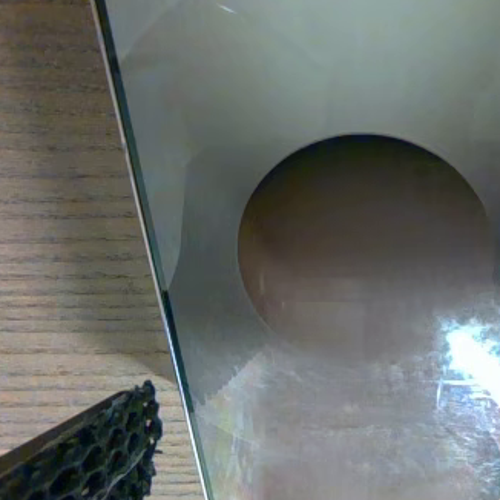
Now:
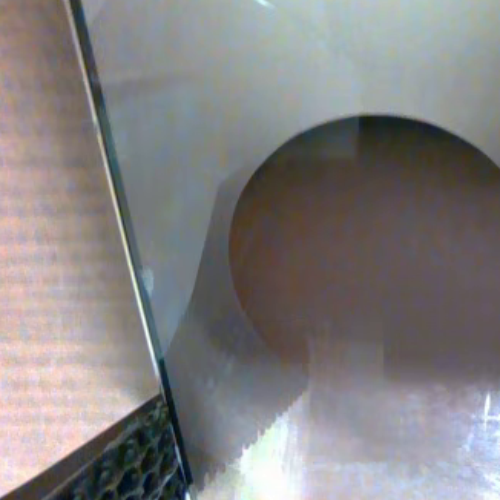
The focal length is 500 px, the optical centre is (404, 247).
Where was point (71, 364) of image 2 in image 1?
[66, 353]
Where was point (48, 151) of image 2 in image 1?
[57, 164]
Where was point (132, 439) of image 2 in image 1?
on the gripper
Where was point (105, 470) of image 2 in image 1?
on the gripper
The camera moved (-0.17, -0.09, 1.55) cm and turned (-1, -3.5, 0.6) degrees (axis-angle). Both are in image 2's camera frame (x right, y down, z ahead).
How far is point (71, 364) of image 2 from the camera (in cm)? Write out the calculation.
In image 1: (66, 353)
Lens distortion: too large to triangulate
Estimated depth ≈ 9.3 cm
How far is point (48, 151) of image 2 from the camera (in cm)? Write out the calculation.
In image 1: (57, 164)
Lens distortion: too large to triangulate
Estimated depth ≈ 7.6 cm
